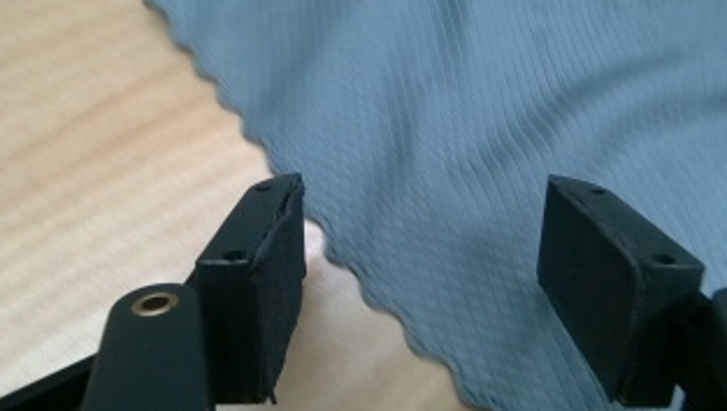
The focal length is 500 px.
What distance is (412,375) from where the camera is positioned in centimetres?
10.2

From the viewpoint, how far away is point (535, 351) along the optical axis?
104mm

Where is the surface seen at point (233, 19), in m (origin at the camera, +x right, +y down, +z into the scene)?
(-0.040, -0.057, 0.152)

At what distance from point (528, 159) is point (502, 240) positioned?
2.5 centimetres

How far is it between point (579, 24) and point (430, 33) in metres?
0.048

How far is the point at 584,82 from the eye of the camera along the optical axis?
0.142 m

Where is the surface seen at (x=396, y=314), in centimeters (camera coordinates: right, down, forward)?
(0.7, 2.3, 10.8)

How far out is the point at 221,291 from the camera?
6.8 centimetres

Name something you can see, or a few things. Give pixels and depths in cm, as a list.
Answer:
- cloth (530, 56): 14.7 cm

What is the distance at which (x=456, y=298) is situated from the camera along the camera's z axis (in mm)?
110

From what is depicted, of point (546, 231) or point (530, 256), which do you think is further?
point (530, 256)

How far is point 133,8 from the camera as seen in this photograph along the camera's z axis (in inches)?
6.06

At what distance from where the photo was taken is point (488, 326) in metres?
0.107

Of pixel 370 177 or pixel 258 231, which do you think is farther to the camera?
pixel 370 177

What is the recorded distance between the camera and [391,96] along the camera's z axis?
138 mm

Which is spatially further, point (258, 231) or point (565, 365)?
point (565, 365)

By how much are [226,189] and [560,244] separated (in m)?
0.077

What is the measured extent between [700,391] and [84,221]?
0.122m
